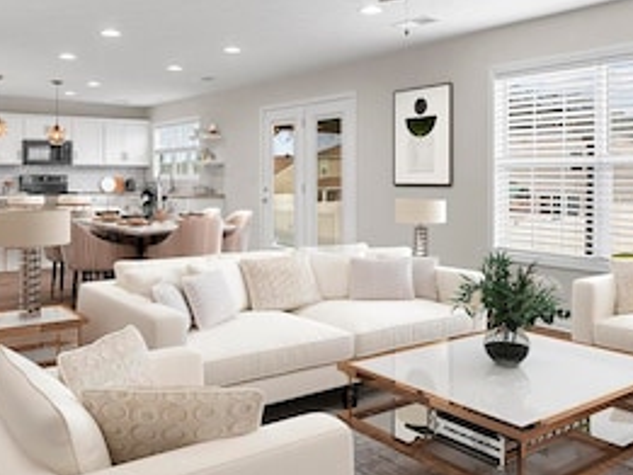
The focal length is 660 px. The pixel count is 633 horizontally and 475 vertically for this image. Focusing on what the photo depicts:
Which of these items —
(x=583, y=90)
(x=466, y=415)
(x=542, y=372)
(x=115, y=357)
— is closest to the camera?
(x=115, y=357)

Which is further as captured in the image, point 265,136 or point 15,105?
point 15,105

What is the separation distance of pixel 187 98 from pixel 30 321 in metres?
7.62

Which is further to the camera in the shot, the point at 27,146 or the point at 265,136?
the point at 27,146

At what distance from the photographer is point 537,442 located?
2.42 m

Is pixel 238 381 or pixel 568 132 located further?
pixel 568 132

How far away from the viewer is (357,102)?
23.9ft

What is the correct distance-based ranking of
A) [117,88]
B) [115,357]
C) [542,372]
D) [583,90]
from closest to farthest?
[115,357] → [542,372] → [583,90] → [117,88]

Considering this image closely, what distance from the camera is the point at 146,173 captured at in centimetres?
1211

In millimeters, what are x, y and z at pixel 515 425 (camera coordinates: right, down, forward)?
(665, 621, 2230)

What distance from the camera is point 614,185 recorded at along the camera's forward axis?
199 inches

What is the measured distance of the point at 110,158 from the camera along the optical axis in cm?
1162

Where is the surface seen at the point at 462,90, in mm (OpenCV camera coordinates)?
(1364, -1391, 6069)

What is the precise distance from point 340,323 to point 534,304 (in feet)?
4.11

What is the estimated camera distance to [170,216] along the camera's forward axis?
26.6ft

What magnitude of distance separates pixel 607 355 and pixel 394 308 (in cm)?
134

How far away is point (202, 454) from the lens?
4.97ft

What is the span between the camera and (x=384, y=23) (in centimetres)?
546

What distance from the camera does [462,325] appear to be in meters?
4.11

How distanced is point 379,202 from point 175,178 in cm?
534

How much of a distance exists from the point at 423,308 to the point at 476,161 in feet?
7.56

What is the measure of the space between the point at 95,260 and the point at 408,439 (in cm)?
487

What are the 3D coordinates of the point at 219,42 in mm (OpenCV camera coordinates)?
(-942, -1910, 6258)
